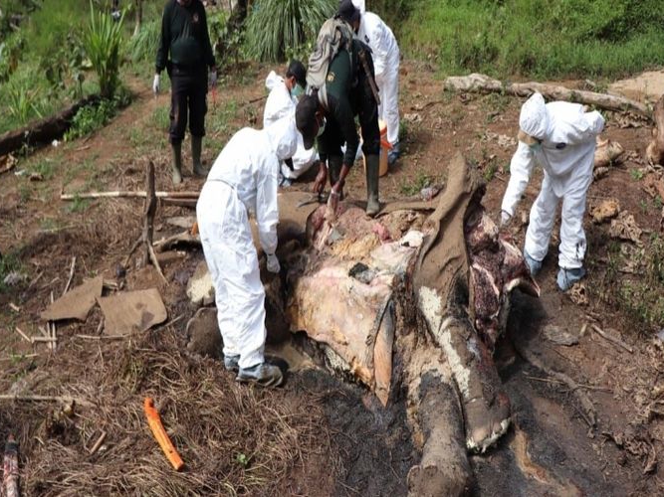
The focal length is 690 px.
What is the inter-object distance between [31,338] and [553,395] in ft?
12.2

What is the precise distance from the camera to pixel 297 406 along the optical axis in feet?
14.4

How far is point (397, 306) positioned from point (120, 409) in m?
1.81

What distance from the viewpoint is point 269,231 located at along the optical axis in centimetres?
448

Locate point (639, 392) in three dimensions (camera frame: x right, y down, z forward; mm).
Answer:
(2109, 986, 4712)

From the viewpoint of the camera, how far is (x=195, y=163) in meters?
7.30

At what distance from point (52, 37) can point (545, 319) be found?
10904 mm

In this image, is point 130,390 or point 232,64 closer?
point 130,390

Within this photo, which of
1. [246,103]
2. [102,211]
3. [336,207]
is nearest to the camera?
[336,207]

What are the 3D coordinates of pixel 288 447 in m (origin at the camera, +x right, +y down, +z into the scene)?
(-0.26, 1.19, 4.10)

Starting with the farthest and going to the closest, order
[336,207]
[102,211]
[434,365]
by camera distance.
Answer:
[102,211]
[336,207]
[434,365]

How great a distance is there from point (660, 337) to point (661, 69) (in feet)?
17.9

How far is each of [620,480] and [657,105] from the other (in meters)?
4.23

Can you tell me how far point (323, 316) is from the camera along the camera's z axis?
4.54m

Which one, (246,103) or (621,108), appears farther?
(246,103)

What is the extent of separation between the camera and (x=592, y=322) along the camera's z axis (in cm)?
531

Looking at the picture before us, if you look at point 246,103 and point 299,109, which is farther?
point 246,103

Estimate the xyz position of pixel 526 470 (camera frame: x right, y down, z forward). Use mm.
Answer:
(1065, 1221, 3770)

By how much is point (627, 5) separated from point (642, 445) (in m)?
8.44

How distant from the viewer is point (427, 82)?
9.27 m

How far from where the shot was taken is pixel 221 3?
42.9 feet

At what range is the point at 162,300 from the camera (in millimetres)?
5118

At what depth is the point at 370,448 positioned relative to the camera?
164 inches
